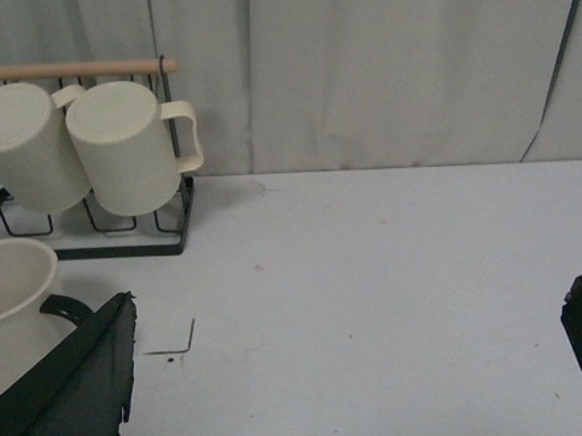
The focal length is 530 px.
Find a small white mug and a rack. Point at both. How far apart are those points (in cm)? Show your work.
Small white mug: pixel (12, 127), depth: about 41.9 cm
Rack: pixel (150, 70), depth: about 48.0 cm
Difference across the image: about 11.1 cm
Depth difference = 48.0 - 41.9 = 6.1 cm
Straight-line distance = sqrt(difference across the image^2 + depth difference^2) = sqrt(11.1^2 + 6.1^2) = 12.7 cm
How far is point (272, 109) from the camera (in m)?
0.590
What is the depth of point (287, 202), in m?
0.600
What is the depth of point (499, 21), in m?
0.536
